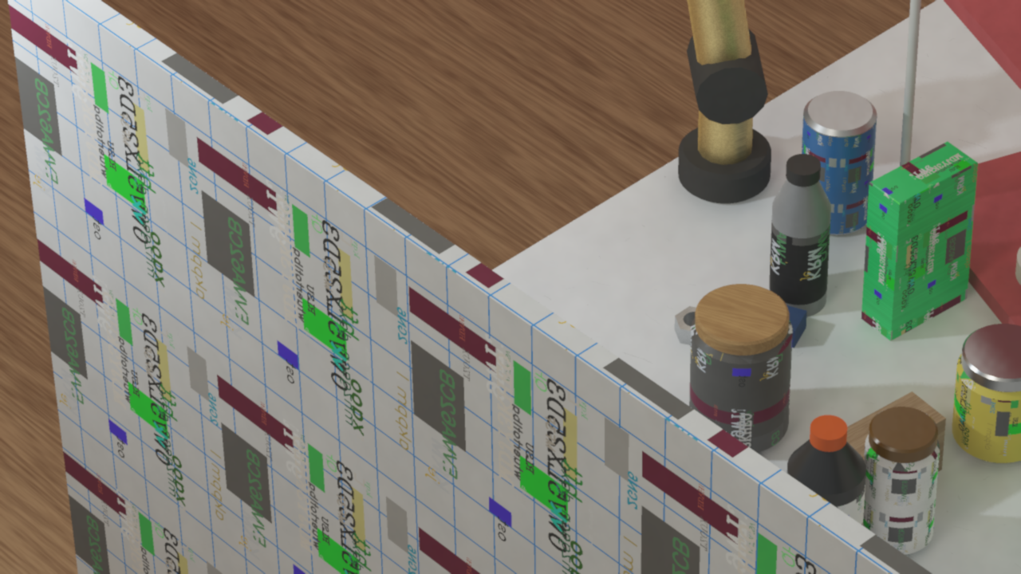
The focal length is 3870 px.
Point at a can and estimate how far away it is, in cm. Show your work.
Position in the image: (842, 154)
Edges: (834, 234), (841, 91)
Span in the image = sqrt((841 - 834)^2 + (234 - 91)^2) = 143 px
Physical span ≈ 13.3 cm
Depth = focal length * physical span / span in the image = 3870 * 13.3 / 143 = 359.9 cm
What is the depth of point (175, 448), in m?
3.06
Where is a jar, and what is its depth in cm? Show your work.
Position in the image: (743, 363)
Edges: (690, 365), (790, 369)
Span in the image = sqrt((790 - 690)^2 + (369 - 365)^2) = 100 px
Physical span ≈ 8.5 cm
Depth = focal length * physical span / span in the image = 3870 * 8.5 / 100 = 328.9 cm
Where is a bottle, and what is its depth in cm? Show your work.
Position in the image: (801, 237)
Edges: (771, 234), (829, 236)
Span in the image = sqrt((829 - 771)^2 + (236 - 234)^2) = 58 px
Physical span ≈ 5.0 cm
Depth = focal length * physical span / span in the image = 3870 * 5.0 / 58 = 333.6 cm
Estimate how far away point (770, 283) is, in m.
3.45
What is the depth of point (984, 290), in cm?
345.4
